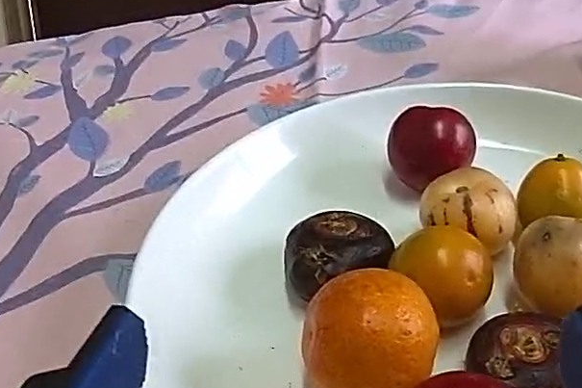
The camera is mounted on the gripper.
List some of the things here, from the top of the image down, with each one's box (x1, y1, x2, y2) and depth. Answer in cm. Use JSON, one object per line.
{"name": "red cherry tomato", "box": [387, 106, 476, 192], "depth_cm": 26.4}
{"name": "beige round fruit", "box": [419, 167, 518, 256], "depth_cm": 22.3}
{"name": "dark brown mushroom", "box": [284, 211, 394, 302], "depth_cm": 22.2}
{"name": "orange fruit", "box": [389, 226, 493, 326], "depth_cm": 19.7}

